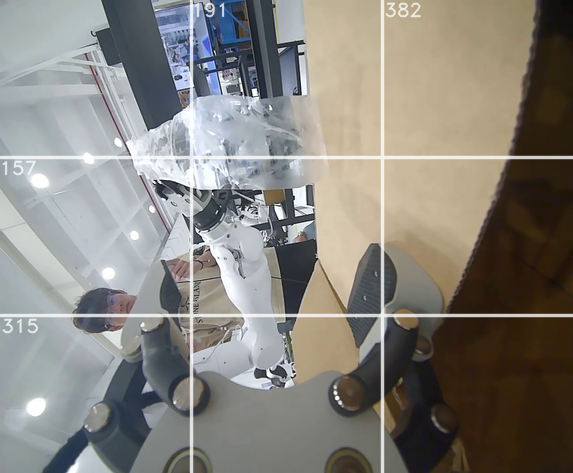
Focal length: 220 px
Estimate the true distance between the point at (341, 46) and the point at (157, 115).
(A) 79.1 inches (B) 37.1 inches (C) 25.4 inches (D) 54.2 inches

(C)

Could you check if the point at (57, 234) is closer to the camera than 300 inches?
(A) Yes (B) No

(A)

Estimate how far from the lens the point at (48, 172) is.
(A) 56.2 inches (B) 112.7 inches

(B)

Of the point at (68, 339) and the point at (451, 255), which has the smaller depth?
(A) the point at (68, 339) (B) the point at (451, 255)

(B)

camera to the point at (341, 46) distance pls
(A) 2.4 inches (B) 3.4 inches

(B)

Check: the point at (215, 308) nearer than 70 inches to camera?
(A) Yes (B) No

(A)

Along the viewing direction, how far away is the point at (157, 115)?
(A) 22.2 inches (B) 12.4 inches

(A)

